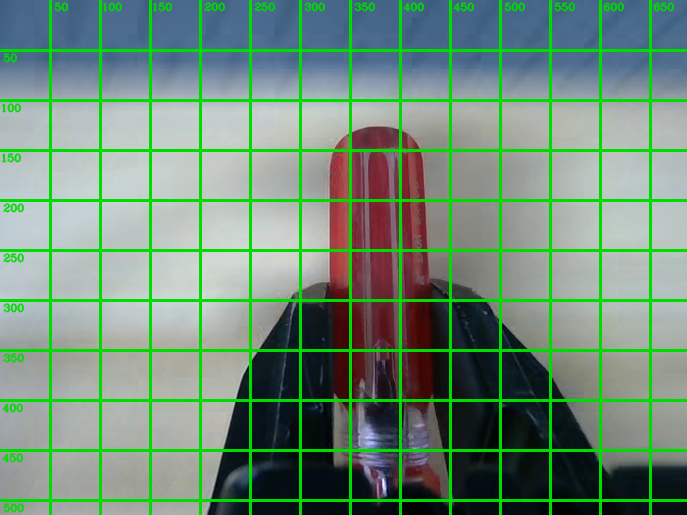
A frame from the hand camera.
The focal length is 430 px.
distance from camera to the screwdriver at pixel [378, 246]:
9.3 cm
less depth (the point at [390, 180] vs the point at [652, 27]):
The point at [390, 180]
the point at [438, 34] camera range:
15.2 cm
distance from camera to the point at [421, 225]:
9.7 cm
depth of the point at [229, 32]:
14.9 cm
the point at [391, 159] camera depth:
9.7 cm
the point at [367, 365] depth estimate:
8.8 cm
